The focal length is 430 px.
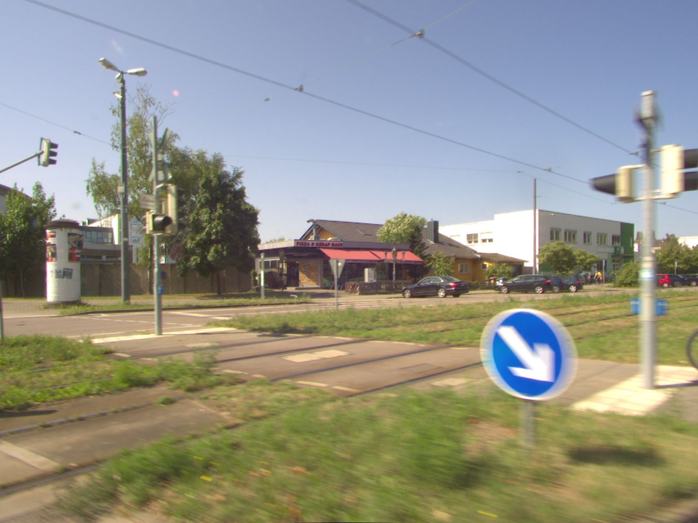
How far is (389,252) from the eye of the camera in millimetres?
38287

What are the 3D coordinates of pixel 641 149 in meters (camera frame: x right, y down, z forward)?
(3.72, -1.37, 5.54)

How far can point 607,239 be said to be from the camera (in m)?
66.8

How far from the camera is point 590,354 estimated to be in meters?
7.71

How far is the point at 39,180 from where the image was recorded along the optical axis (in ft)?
99.1

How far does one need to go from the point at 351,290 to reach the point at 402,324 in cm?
1980

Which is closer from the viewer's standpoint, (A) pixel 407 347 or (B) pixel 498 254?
(A) pixel 407 347

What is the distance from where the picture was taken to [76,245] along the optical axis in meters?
21.5

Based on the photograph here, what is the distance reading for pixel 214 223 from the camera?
90.1ft

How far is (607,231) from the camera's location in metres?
66.6

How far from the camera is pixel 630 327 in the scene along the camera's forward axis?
12343 millimetres

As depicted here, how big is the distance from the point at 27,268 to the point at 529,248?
2092 inches

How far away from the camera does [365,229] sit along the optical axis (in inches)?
2013

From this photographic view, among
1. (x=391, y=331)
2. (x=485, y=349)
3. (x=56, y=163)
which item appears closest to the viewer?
(x=485, y=349)

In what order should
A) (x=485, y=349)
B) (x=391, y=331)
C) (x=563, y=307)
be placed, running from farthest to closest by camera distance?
(x=563, y=307), (x=391, y=331), (x=485, y=349)

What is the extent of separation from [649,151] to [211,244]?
26.1 meters

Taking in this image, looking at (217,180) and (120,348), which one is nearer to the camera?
(120,348)

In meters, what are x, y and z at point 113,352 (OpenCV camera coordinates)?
(-4.57, 1.70, 8.19)

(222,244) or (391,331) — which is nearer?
(391,331)

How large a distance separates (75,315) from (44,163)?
5.43 m

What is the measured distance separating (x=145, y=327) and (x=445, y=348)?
8.17 m

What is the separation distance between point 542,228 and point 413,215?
22.2 metres

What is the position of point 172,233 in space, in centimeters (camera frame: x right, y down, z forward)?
(-428, -65, 1032)
